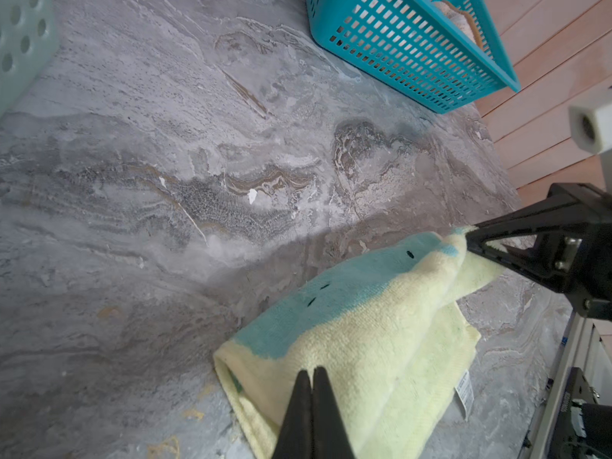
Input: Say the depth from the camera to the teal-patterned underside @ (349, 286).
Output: About 17.2 centimetres.
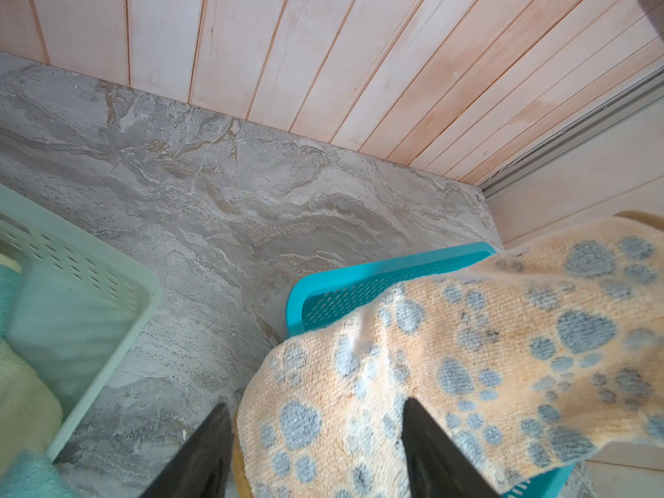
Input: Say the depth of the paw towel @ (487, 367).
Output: About 20.9 centimetres.
